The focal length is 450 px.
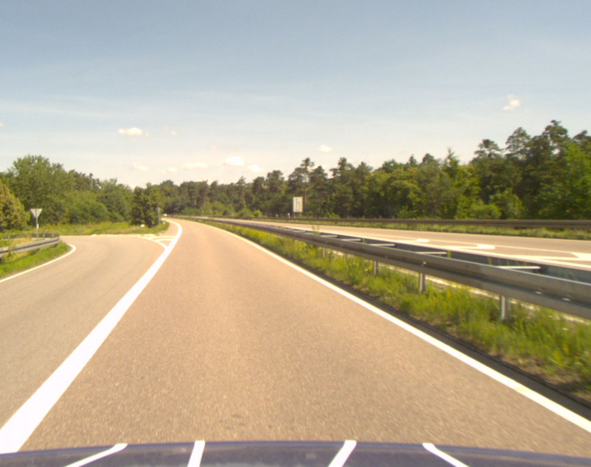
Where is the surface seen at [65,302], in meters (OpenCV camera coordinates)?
(-4.65, 1.41, 8.22)

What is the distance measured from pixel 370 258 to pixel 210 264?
261 inches

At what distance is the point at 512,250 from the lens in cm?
1699

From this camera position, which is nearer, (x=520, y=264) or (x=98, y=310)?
(x=98, y=310)

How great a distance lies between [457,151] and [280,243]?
75.5 ft

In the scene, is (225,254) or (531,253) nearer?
(531,253)

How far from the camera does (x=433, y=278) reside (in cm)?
685

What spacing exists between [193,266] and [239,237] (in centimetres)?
1361

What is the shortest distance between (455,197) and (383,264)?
27.4 m

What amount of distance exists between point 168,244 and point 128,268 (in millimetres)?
10248

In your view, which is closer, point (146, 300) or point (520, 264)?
point (146, 300)

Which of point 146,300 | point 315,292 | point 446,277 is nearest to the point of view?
point 446,277

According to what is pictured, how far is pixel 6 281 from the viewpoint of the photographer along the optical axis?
11.1 metres

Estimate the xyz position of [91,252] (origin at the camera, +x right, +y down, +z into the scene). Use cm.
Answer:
(-1028, 95, 2070)

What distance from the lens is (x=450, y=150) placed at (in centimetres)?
3684

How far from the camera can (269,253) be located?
18.1m

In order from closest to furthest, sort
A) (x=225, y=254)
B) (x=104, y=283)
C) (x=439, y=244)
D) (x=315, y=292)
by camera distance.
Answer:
(x=315, y=292) → (x=104, y=283) → (x=225, y=254) → (x=439, y=244)

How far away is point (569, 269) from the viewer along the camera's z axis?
12058mm

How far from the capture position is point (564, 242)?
2018 cm

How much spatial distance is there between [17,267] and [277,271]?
8.50 m

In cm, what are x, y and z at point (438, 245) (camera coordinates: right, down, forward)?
(529, 44, 1927)

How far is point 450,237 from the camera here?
79.2 feet

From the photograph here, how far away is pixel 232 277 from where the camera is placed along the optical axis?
37.9ft
